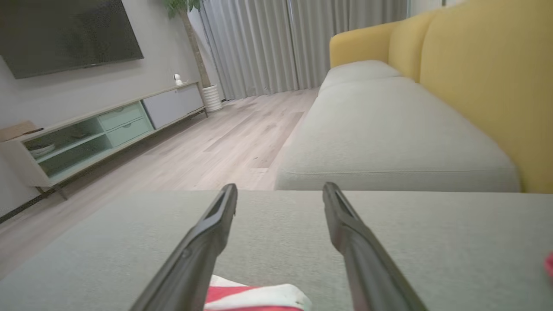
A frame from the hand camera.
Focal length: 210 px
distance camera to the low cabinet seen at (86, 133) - 183 cm
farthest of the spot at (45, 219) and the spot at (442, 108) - The spot at (45, 219)
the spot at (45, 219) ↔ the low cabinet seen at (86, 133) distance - 83 cm
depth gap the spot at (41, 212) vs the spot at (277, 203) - 105 cm
